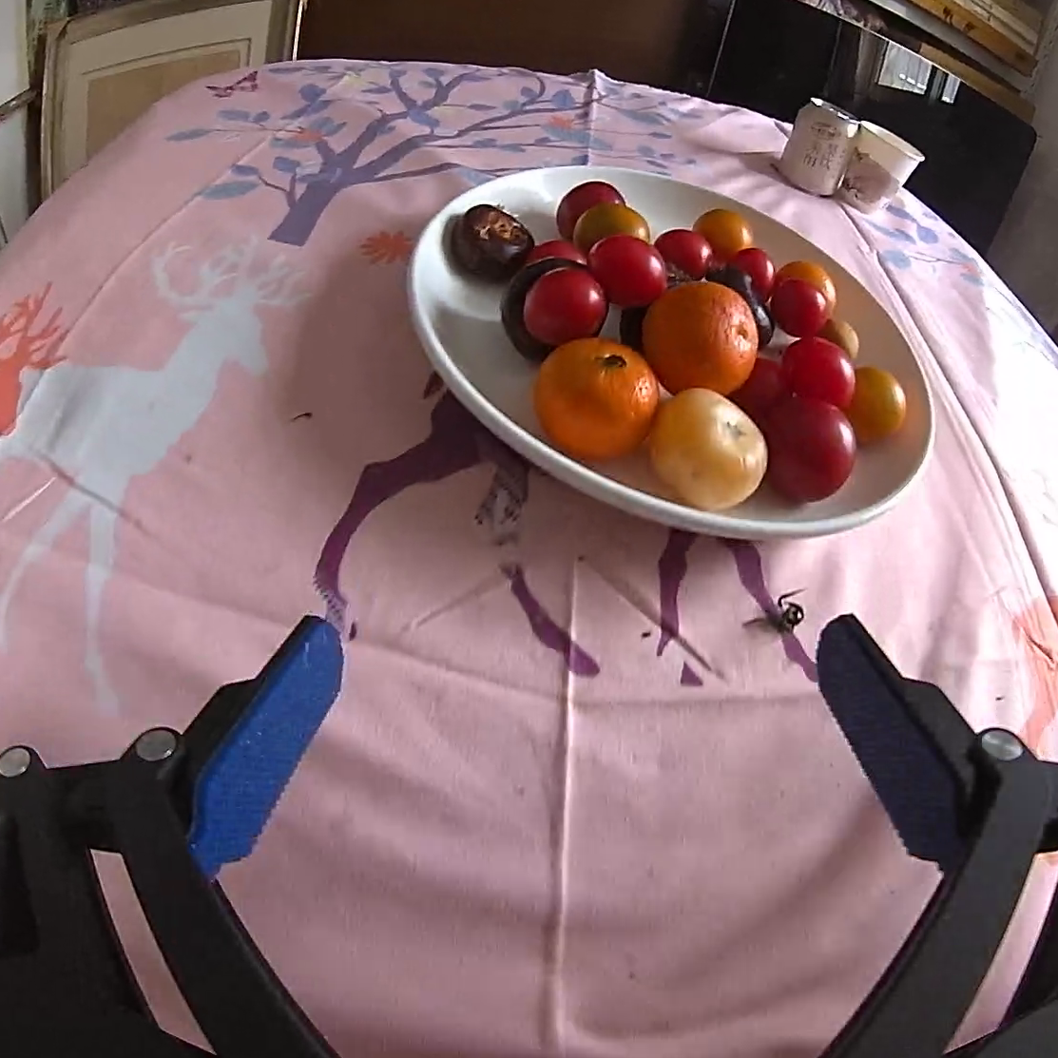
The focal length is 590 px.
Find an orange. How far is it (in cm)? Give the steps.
Location: (594, 390)
Opposite edges: (538, 375), (651, 424)
Apparent span = √((651 - 538)² + (424 - 375)²) = 123 px
Physical span ≈ 4.2 cm
Distance = focal length × physical span / apparent span = 590 × 4.2 / 123 = 20.1 cm
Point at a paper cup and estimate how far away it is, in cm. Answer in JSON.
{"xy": [879, 166], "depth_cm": 47.0}
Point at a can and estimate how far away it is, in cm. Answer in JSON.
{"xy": [816, 154], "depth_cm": 47.6}
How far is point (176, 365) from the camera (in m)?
0.210
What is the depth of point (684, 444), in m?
0.193
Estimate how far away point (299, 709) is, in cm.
9.0
